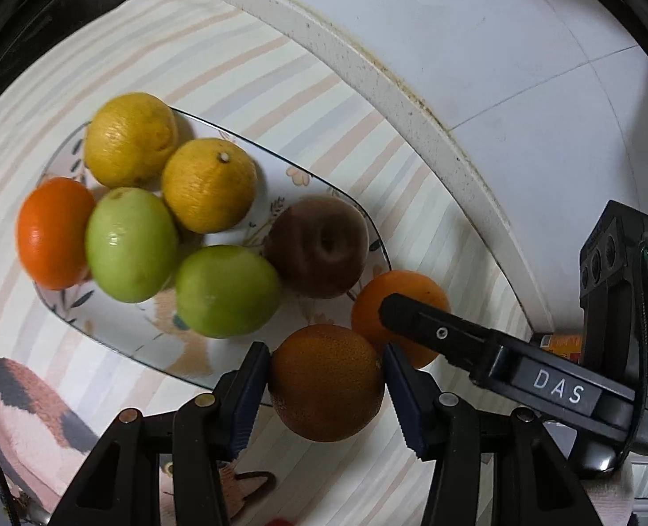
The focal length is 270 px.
**How much further away from here is point (446, 195) than point (274, 214), in centimetres? A rough figure will do.**
Around 11 centimetres, I think.

**Estimate the real-world distance between point (389, 502) and point (126, 264). Give it in centimetres. A rough figure will do.**
It's about 33 centimetres.

**In this picture, how far from the camera is point (490, 71), in centimetres? A rough figure will do.**
Around 17 centimetres.

**So how far away from us is point (126, 264) in this picture, in centimetres? A rough figure will do.**
Somewhere near 10 centimetres.

